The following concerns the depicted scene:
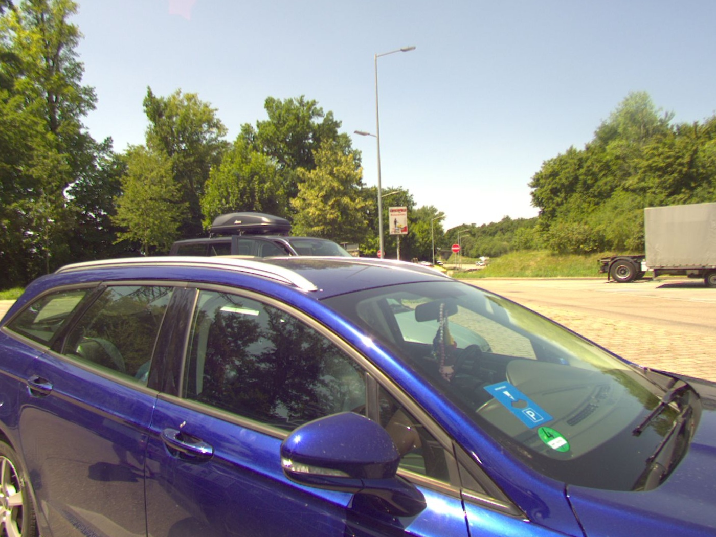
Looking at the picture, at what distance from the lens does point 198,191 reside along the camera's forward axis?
48.1 meters

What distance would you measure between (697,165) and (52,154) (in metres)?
42.1

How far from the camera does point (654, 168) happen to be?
39865 mm

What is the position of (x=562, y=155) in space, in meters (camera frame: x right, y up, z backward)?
(19.71, 10.71, -51.99)

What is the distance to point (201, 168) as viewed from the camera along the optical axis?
4855 cm

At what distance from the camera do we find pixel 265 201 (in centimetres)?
3437

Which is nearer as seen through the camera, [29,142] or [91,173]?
[29,142]

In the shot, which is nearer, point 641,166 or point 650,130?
point 641,166

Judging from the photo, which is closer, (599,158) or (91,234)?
(91,234)

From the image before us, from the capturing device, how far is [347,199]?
76.0 feet

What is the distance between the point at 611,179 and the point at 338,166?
3216cm

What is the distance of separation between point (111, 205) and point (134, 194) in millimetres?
2086

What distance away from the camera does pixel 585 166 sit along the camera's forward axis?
47.2 m

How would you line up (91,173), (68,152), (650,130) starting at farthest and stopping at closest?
(650,130) > (91,173) > (68,152)

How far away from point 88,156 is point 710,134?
50286mm

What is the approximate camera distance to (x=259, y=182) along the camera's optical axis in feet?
114

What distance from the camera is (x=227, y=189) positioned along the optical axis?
34.2m

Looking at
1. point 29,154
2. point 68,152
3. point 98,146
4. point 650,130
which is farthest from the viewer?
point 650,130

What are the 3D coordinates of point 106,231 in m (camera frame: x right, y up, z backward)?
(-20.79, 2.95, -40.16)

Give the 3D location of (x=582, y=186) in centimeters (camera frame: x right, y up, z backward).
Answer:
(1951, 703, -4713)

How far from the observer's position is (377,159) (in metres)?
27.3

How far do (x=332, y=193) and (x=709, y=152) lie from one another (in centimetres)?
3030

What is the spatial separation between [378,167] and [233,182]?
11.5 meters
